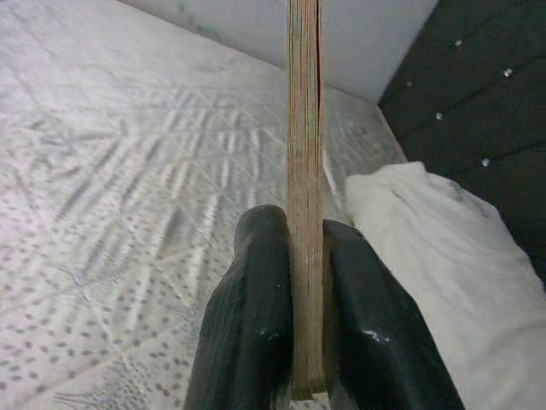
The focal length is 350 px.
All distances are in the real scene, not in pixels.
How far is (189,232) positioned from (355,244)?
1.656 feet

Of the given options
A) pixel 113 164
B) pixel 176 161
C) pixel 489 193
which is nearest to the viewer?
pixel 113 164

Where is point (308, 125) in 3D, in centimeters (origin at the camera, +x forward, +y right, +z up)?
(9.2, 0.8, 2.1)

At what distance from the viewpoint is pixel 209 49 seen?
3.907 ft

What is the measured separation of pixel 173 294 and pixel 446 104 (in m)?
0.926

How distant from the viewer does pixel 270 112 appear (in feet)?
3.278

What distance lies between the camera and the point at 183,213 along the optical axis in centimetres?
58.0

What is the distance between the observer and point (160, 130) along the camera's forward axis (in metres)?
0.731

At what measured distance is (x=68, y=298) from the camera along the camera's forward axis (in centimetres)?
40.9

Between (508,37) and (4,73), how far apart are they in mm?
1130

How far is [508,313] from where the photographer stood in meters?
0.445

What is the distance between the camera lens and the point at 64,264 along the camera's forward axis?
43.7 centimetres

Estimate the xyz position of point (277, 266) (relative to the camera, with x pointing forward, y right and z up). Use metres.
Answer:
(0.067, 0.000, -0.012)

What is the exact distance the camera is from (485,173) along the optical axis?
2.668 feet

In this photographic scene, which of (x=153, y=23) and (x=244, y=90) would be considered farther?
(x=153, y=23)

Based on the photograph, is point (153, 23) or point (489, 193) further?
point (153, 23)

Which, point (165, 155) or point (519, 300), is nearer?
point (519, 300)

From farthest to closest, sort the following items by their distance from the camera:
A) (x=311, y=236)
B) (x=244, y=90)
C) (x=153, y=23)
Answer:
(x=153, y=23) > (x=244, y=90) > (x=311, y=236)

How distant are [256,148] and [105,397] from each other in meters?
0.592

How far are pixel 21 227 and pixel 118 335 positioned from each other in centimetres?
20.1

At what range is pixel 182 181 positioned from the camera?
638 millimetres

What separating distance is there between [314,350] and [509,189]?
83.6cm

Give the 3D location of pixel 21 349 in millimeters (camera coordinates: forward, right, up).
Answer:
(355, -261, -149)
